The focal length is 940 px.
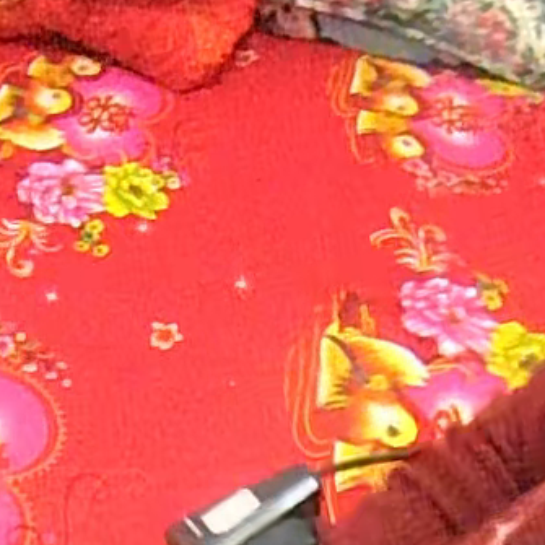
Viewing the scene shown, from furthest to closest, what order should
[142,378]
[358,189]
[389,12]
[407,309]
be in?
[389,12]
[358,189]
[407,309]
[142,378]

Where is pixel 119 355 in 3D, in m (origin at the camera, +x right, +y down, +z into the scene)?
(-0.171, 0.093, 1.055)

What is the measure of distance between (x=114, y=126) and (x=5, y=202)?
0.706 ft

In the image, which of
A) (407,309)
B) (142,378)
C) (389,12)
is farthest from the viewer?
(389,12)

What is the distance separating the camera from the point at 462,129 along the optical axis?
1.446 m

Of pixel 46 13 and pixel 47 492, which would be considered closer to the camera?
pixel 47 492

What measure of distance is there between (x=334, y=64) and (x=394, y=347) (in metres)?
0.551

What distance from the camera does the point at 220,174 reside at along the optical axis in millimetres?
1295

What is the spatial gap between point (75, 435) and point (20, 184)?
0.395 metres

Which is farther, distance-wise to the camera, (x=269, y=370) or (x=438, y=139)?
(x=438, y=139)

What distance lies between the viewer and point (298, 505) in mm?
425

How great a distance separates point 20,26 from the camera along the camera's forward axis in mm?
1371

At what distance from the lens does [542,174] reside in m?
1.394

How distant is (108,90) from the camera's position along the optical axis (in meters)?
1.374

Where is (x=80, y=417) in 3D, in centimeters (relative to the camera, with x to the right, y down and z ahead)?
(-20.2, 15.2, 99.2)

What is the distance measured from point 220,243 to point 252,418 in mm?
255

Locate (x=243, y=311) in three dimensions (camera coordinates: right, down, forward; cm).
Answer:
(-3.5, 4.6, 112.9)

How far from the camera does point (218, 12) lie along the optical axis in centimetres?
140.9

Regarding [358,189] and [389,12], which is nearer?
[358,189]

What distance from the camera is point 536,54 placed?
5.001ft

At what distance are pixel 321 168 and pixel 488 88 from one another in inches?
14.91

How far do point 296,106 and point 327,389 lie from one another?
52.3cm

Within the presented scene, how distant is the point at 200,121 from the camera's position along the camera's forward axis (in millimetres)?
1372
